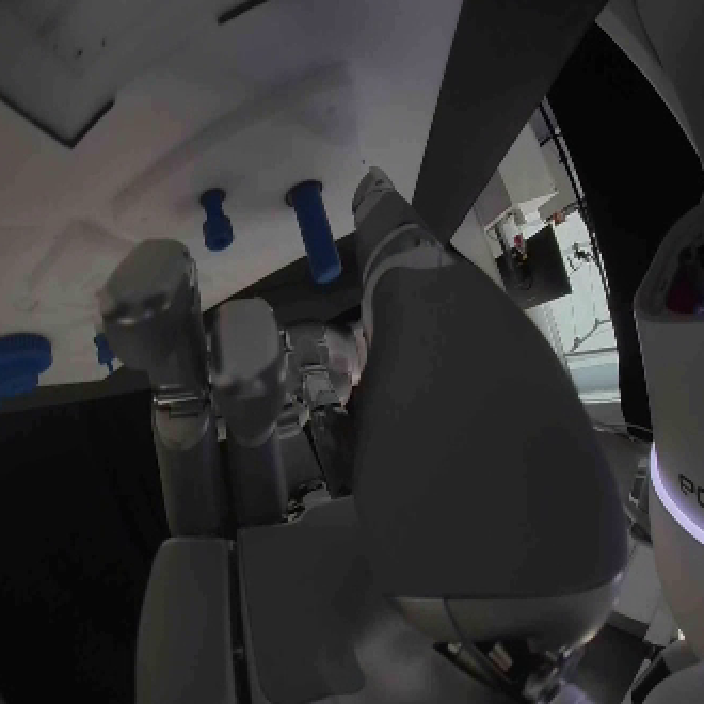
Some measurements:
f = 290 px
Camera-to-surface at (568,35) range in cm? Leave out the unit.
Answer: 9.0
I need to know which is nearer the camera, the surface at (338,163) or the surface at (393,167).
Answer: surface at (338,163)
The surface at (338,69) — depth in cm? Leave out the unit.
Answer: 8.9
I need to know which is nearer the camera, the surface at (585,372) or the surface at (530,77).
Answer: surface at (530,77)
